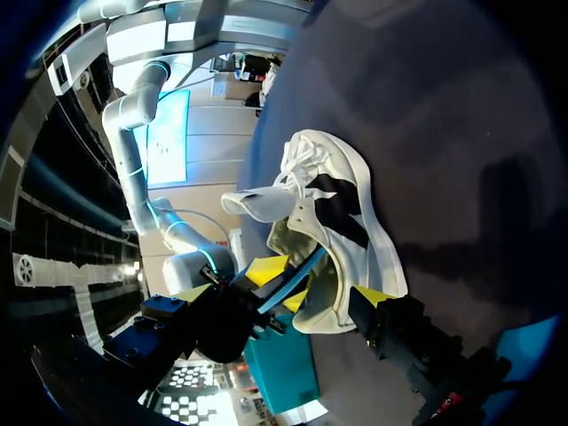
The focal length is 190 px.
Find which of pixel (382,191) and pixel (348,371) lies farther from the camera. pixel (348,371)
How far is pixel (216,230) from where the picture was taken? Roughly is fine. 86 inches
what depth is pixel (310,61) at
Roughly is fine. 11 inches
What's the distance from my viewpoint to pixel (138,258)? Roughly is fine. 187 inches
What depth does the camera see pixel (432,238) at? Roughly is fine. 5 inches
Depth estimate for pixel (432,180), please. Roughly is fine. 5 inches
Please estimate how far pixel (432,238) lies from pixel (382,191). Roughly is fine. 3 inches
